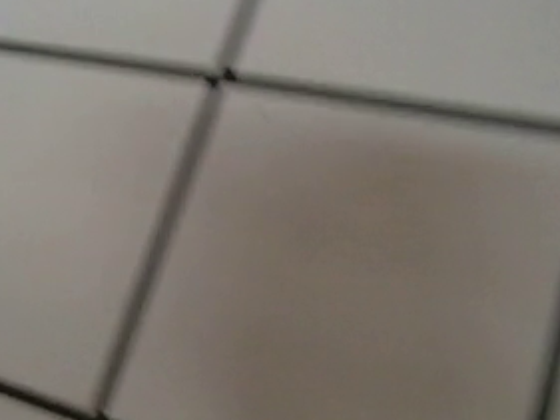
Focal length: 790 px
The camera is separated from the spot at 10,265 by 21.8 cm.
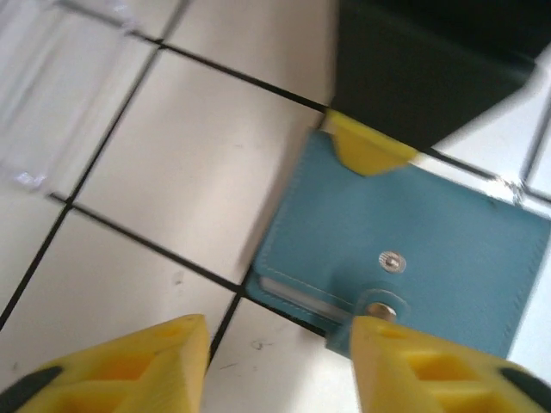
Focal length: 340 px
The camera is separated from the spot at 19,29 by 19.5 cm.
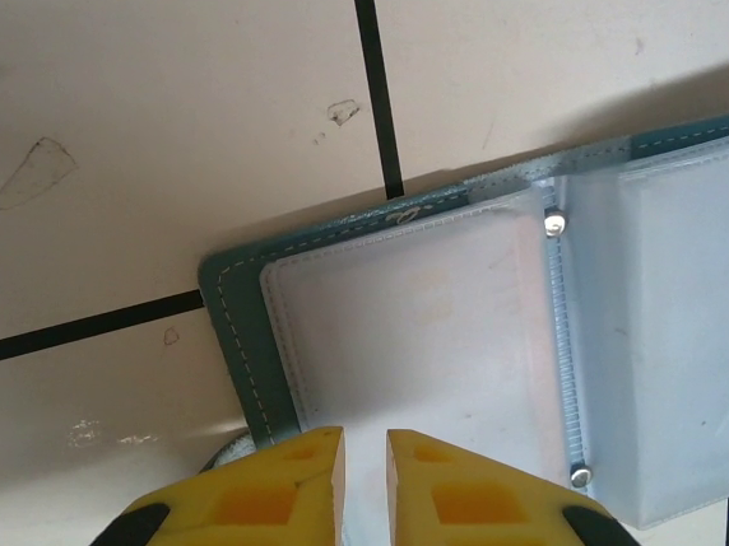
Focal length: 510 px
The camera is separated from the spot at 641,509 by 13.3 cm.
